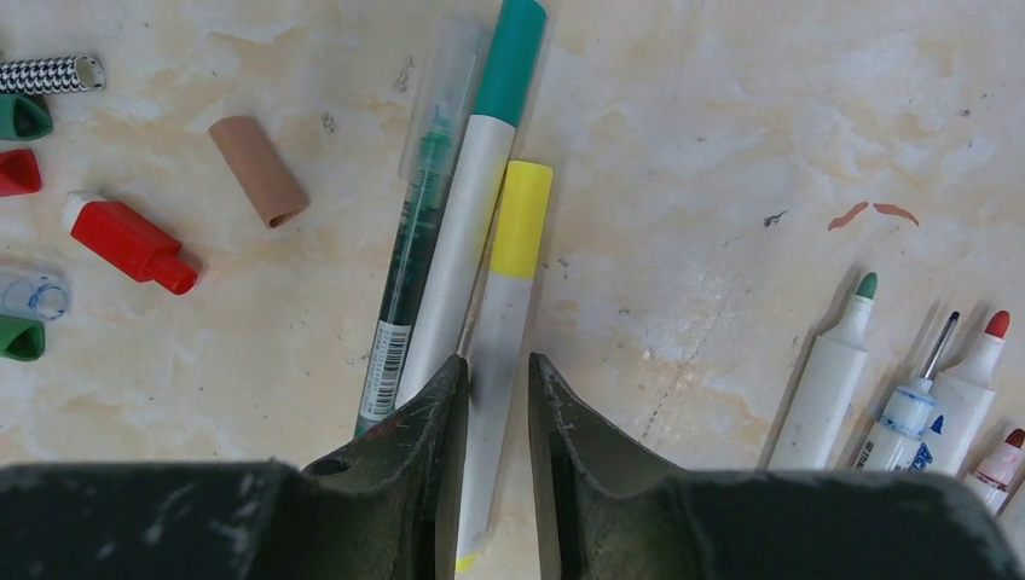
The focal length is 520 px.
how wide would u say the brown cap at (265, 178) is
~1.3cm
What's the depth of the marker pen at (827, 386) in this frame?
~14.3cm
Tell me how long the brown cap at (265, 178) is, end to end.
~3.1cm
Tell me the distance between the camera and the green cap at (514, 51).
~13.3cm
